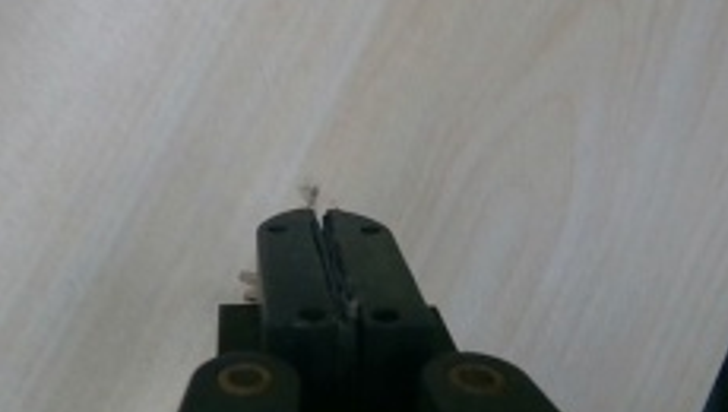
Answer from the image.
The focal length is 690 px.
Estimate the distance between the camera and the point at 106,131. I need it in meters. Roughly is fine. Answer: 0.15 meters
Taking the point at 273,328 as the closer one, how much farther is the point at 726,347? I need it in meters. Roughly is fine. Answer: 0.10 meters
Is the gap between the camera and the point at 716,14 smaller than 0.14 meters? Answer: No
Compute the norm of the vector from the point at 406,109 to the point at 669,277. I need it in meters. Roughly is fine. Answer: 0.08 meters
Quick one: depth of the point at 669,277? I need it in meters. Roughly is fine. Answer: 0.18 meters
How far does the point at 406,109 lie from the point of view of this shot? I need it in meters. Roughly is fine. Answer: 0.17 meters
